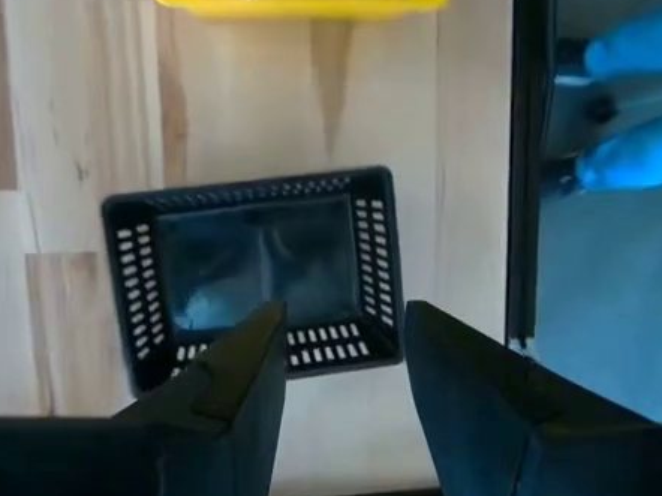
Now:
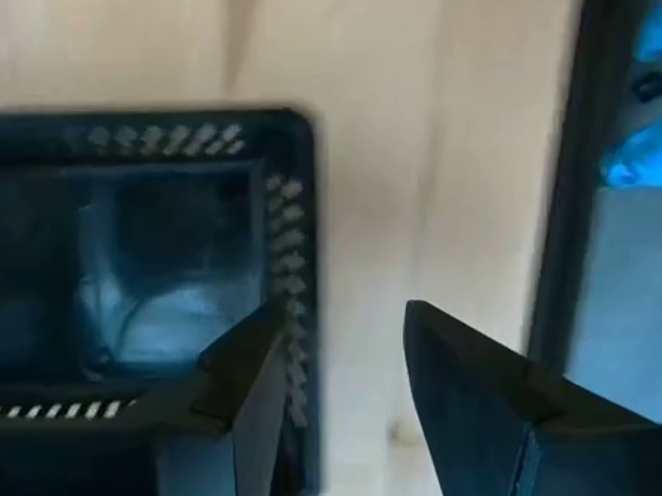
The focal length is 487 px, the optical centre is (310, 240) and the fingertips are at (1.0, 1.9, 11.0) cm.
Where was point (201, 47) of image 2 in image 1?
[313, 136]
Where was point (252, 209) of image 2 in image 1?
[346, 223]
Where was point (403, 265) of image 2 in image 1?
[431, 253]
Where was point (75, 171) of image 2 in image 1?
[246, 208]
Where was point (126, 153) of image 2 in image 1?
[277, 197]
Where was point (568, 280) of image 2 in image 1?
[527, 273]
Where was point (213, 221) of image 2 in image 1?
[323, 230]
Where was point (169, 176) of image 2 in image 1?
[298, 207]
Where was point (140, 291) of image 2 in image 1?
[287, 274]
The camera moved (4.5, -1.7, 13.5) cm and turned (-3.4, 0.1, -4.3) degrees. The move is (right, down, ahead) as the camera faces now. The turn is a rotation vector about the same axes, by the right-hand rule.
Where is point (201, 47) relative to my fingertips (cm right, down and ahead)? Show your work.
In image 1: (313, 136)
Lens distortion: small
With the camera's turn undone = (313, 136) rotated by (3.4, -0.1, 4.3) degrees = (321, 106)
Disparity in x = 321 - 201 = 120 px
Pixels from centre = 321 - 310 = 11 px
Depth = (focal length * move right - pixels from centre * move ahead) / disparity = (487 * 4.5 - 11 * 13.5) / 120 = (2191.5 - 148.5) / 120 = 2043 / 120 = 17.0 cm
Right of the camera = (x - centre x) * depth / focal length = (201 - 310) * 17.0 / 487 = -3.8 cm
Down from the camera = (y - centre y) * depth / focal length = (47 - 240) * 17.0 / 487 = -6.7 cm
Offset = (right, down, depth) - fingertips = (-3.8, -6.7, 17.0) - (1.0, 1.9, 11.0) = (-4.8, -8.6, 6.0) cm
Between the fingers? no
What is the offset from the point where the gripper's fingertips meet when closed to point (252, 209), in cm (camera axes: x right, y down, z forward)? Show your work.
In image 1: (346, 223)
Lens distortion: small
With the camera's turn undone = (346, 223) rotated by (3.4, -0.1, 4.3) degrees = (348, 197)
Disparity in x = 348 - 252 = 96 px
Pixels from centre = 348 - 310 = 38 px
Depth = (focal length * move right - pixels from centre * move ahead) / disparity = (487 * 4.5 - 38 * 13.5) / 96 = (2191.5 - 513) / 96 = 1678.5 / 96 = 17.5 cm
Right of the camera = (x - centre x) * depth / focal length = (252 - 310) * 17.5 / 487 = -2.1 cm
Down from the camera = (y - centre y) * depth / focal length = (209 - 240) * 17.5 / 487 = -1.1 cm
Offset = (right, down, depth) - fingertips = (-2.1, -1.1, 17.5) - (1.0, 1.9, 11.0) = (-3.1, -3.0, 6.5) cm
Between the fingers? no
